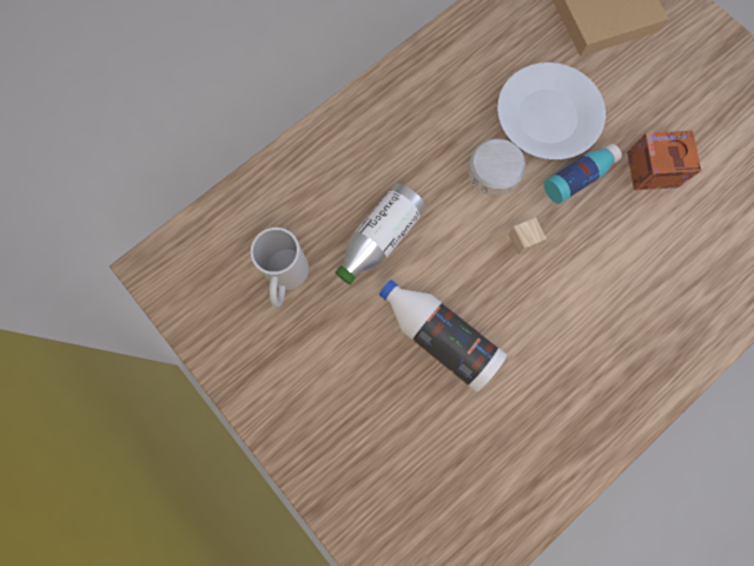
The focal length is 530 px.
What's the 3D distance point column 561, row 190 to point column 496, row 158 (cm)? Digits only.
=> 11
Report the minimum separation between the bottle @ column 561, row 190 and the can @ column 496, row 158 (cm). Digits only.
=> 3
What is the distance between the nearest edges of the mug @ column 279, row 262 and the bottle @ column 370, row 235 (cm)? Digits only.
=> 4
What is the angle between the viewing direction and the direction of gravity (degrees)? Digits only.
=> 13
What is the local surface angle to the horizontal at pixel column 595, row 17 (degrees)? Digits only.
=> 0
